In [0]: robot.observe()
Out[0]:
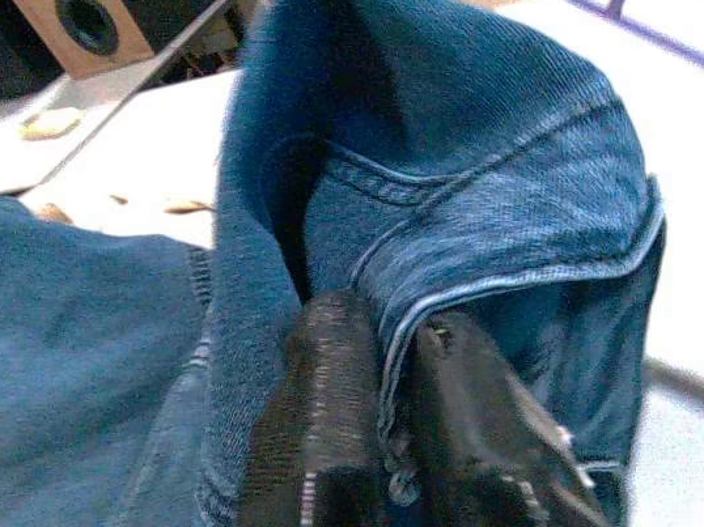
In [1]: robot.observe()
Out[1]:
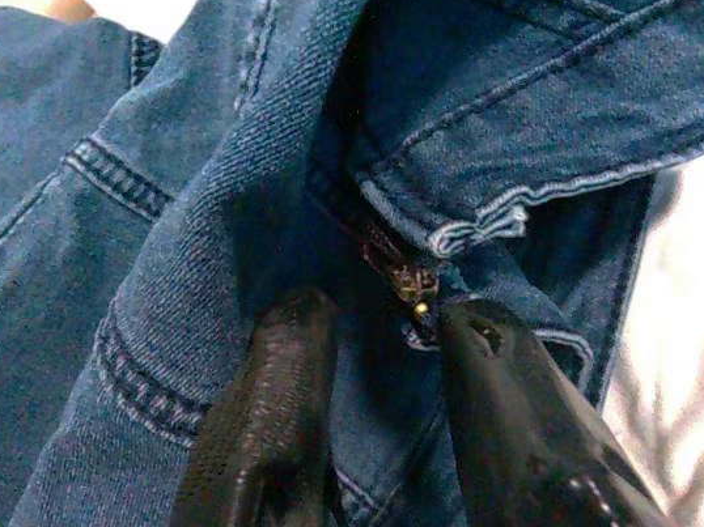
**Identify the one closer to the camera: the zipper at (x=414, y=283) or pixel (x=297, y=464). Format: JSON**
{"result": "pixel (x=297, y=464)"}

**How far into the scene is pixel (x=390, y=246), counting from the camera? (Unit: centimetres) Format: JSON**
{"result_cm": 10.3}

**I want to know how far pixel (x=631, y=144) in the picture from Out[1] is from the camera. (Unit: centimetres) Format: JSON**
{"result_cm": 9.8}

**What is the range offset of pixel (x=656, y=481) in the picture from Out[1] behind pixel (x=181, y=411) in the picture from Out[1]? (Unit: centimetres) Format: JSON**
{"result_cm": 3.1}

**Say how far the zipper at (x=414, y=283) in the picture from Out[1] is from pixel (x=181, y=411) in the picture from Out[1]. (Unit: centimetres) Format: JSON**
{"result_cm": 4.8}

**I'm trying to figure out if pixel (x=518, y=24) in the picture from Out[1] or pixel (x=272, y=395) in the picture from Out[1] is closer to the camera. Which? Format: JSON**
{"result": "pixel (x=272, y=395) in the picture from Out[1]"}

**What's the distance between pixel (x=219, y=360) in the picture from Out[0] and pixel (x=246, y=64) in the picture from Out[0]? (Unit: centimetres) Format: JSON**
{"result_cm": 5.6}

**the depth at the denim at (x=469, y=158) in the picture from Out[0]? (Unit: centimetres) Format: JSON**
{"result_cm": 11.0}

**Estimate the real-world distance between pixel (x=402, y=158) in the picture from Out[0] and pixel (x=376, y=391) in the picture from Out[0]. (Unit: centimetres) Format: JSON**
{"result_cm": 6.4}

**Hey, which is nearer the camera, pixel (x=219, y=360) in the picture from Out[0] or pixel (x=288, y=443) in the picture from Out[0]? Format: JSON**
{"result": "pixel (x=288, y=443) in the picture from Out[0]"}

